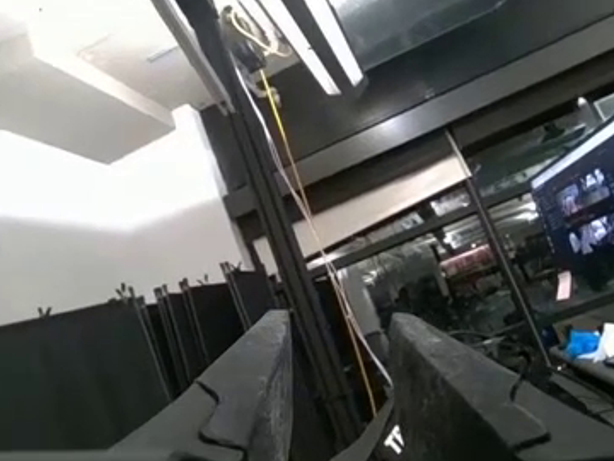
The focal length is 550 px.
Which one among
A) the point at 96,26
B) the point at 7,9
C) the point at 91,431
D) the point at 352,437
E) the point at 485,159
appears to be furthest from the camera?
the point at 485,159

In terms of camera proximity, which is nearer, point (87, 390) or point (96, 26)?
point (87, 390)

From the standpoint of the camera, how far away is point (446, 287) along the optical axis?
3.560 metres

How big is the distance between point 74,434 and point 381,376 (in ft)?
6.211

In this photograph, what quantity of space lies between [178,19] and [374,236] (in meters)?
2.948

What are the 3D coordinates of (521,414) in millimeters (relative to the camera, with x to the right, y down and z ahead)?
(25, 22, 65)

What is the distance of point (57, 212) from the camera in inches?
127.53

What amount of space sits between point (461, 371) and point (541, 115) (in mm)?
3697

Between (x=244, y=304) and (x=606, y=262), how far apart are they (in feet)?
6.280

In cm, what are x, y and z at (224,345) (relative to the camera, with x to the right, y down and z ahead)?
(-43.1, 59.8, 285.8)

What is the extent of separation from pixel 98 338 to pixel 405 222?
2041 mm

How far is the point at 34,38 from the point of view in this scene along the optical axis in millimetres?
2712

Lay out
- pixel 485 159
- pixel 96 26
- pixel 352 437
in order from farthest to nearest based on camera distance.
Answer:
pixel 485 159 → pixel 96 26 → pixel 352 437

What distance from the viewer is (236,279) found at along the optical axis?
299.3 cm

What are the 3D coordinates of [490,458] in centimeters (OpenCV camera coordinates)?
(2.1, 2.6, 6.3)

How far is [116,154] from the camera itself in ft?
12.284

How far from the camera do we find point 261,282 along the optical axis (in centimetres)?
321.3

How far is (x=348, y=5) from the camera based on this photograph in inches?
111.26

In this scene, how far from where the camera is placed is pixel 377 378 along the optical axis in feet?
11.197

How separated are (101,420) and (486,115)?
108.16 inches

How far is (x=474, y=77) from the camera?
11.157 ft

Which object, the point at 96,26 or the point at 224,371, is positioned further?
the point at 96,26

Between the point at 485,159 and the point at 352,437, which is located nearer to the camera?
the point at 352,437
